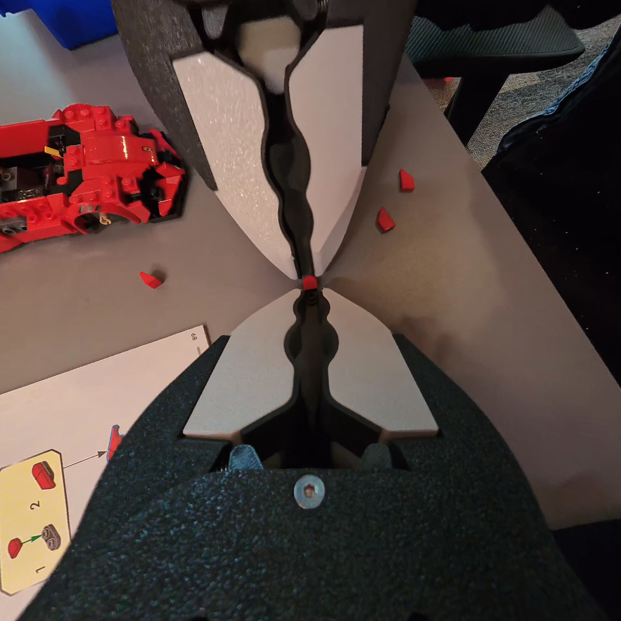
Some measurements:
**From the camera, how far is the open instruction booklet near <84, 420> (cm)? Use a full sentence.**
The camera is separated from the open instruction booklet near <84, 420> by 13 cm.

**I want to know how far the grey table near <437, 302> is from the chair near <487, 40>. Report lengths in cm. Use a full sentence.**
The 3D distance between the grey table near <437, 302> and the chair near <487, 40> comes to 30 cm.

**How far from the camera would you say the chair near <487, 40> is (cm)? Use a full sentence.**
Measured from the camera, the chair near <487, 40> is 26 cm away.

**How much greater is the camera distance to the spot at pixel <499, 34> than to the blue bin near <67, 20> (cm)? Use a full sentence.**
The camera's distance to the spot at pixel <499, 34> is greater than its distance to the blue bin near <67, 20> by 9 cm.

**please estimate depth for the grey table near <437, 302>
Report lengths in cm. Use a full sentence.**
The range from the camera to the grey table near <437, 302> is 15 cm.

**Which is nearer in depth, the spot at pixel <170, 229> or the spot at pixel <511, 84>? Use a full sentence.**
The spot at pixel <170, 229> and the spot at pixel <511, 84> differ in depth, and the closer of them is the spot at pixel <170, 229>.

